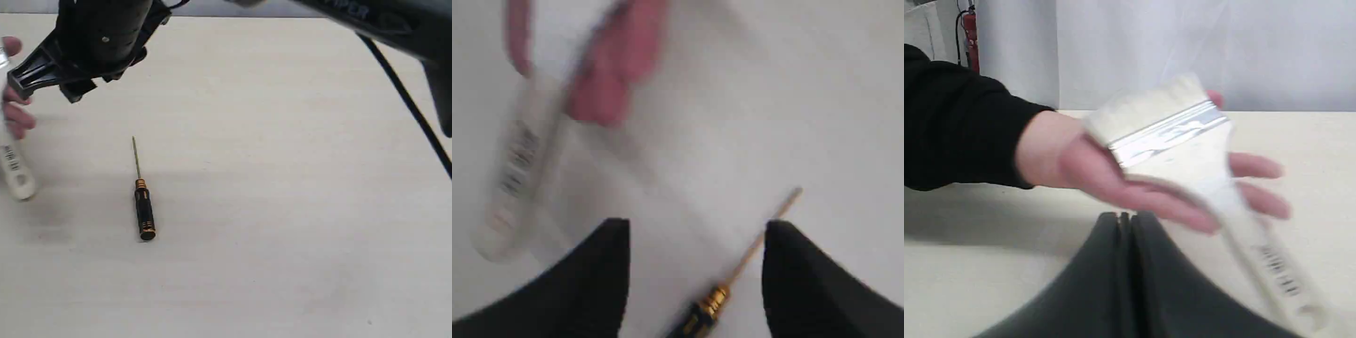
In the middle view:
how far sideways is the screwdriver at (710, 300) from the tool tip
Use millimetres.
right: 11mm
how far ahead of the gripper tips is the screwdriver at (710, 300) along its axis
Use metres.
approx. 0.112m
